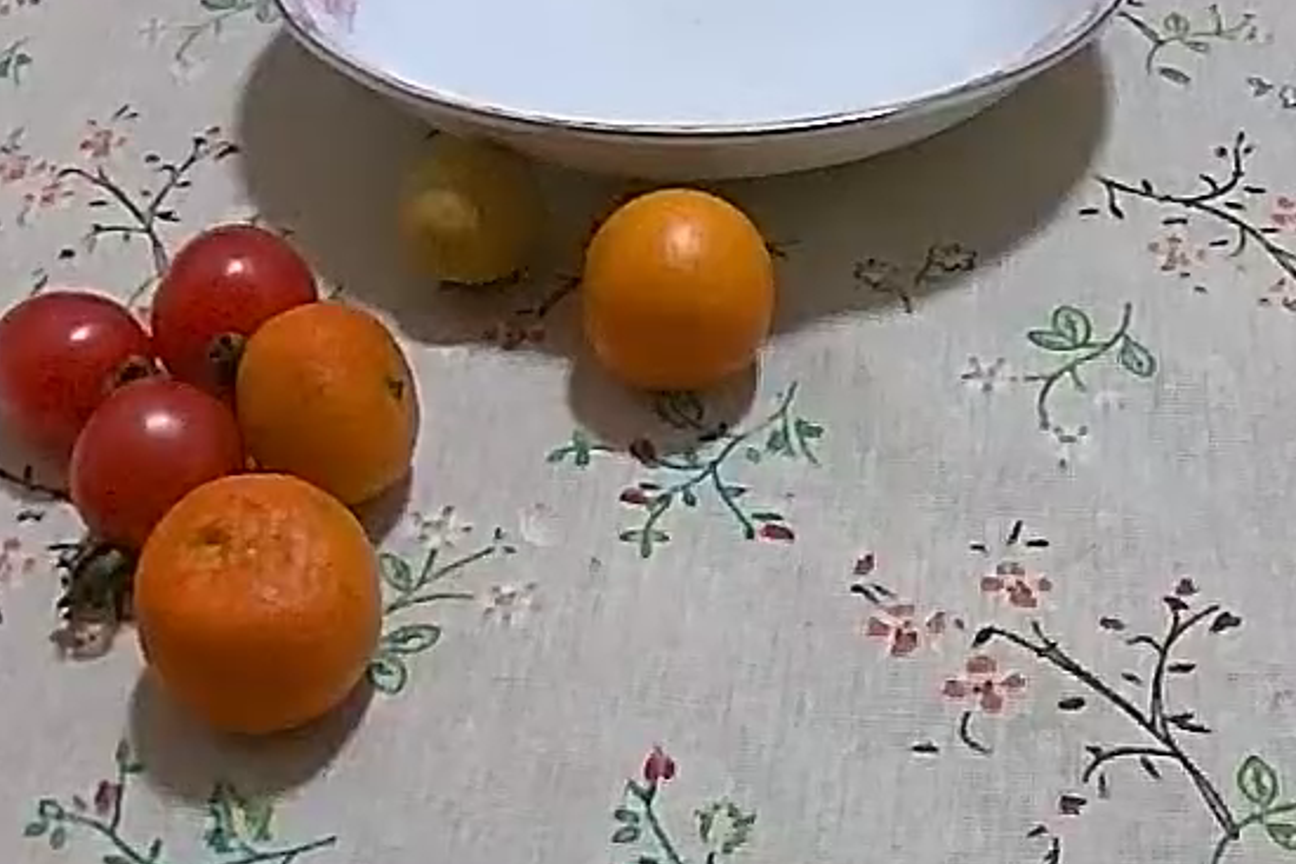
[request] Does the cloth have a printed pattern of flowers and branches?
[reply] Yes, it does.
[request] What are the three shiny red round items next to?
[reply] They are next to two orange round fruits on the left side of the cloth.
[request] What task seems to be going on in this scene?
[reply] Small round produce seems to be getting sorted or moved into or out of a dish.
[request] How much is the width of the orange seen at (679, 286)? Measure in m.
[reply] About 0.033 m across.
